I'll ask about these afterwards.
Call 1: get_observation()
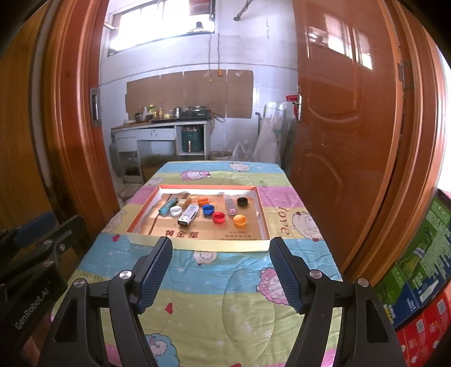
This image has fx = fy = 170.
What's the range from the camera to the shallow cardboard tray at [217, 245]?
32.0 centimeters
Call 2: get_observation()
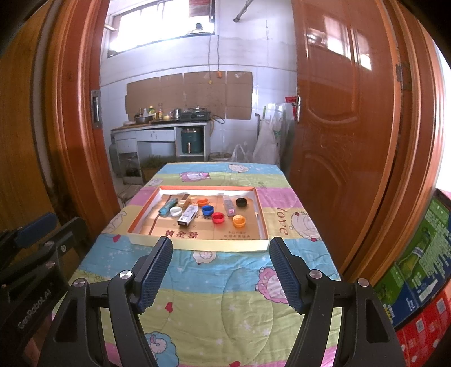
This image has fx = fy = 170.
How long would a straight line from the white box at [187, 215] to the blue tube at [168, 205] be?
7.6 centimeters
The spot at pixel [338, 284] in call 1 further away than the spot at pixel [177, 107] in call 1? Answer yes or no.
No
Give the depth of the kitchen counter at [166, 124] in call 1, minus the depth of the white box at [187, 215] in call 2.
125.1 centimeters
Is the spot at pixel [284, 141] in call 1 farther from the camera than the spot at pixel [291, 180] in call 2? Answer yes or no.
Yes
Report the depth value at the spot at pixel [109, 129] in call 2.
220.6 centimeters
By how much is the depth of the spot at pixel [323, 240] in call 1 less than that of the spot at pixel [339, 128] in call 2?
24.0 centimeters
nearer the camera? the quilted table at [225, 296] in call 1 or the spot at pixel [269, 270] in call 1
The quilted table at [225, 296] in call 1
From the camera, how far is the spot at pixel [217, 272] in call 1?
28.7 centimeters
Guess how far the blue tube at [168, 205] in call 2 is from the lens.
45.0 centimeters
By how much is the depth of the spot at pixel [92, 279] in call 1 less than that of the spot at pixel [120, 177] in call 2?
196.7 centimeters
